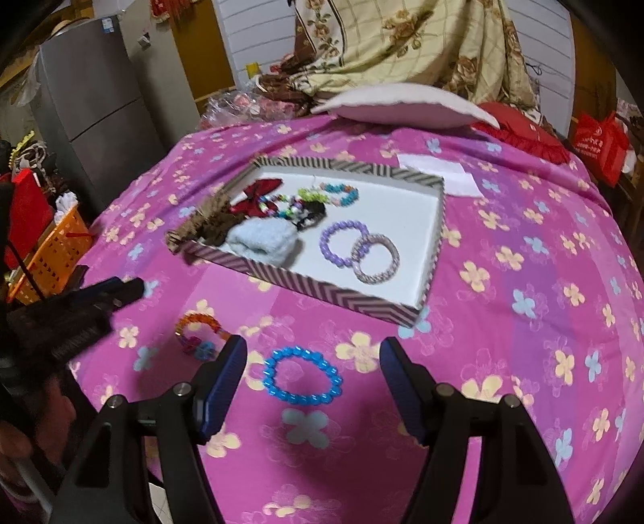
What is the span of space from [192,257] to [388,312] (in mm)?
276

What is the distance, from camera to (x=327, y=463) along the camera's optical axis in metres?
0.150

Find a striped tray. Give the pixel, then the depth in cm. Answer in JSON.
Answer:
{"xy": [322, 289], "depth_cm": 22.6}

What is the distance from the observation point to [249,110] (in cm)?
79.5

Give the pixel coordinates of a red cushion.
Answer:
(519, 135)

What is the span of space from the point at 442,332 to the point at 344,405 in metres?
0.110

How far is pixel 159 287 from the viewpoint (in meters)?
0.302

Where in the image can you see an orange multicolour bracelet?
[199, 332]

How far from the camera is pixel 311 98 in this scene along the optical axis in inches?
30.41

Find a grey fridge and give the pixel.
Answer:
[92, 104]

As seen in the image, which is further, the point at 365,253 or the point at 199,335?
the point at 365,253

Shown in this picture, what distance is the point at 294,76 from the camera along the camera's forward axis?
75.9cm

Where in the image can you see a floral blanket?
(403, 40)

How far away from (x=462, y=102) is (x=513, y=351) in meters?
0.519

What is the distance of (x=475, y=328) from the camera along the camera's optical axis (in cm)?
19.4

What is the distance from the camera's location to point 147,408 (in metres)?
0.065

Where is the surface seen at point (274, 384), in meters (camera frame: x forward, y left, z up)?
(0.199, 0.032, -0.095)

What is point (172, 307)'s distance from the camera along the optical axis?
10.86 inches

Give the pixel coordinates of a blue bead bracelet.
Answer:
(301, 381)

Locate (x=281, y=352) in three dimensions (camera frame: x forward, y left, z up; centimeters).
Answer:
(21.5, 2.7, -6.9)

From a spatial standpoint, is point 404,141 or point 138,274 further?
point 404,141

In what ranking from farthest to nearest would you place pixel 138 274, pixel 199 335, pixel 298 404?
pixel 138 274, pixel 199 335, pixel 298 404

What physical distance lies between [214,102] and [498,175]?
0.952 meters
